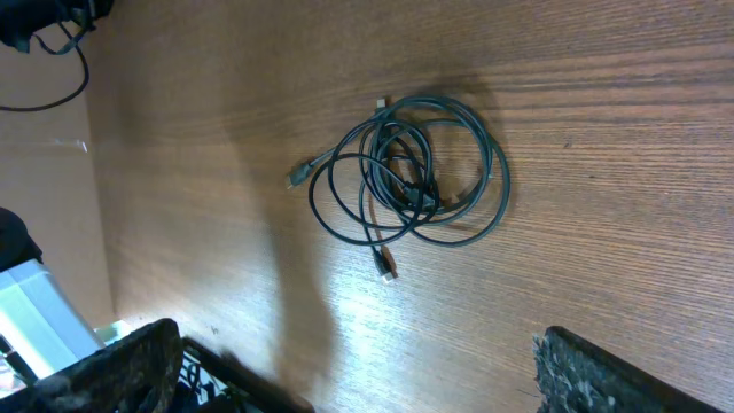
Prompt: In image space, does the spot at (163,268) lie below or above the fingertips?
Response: above

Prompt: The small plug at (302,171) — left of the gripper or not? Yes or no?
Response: yes

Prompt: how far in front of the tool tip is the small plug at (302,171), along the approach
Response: 281 millimeters

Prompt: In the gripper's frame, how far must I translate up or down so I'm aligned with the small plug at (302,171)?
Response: 52 millimeters down

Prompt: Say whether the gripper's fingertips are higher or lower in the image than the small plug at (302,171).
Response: lower

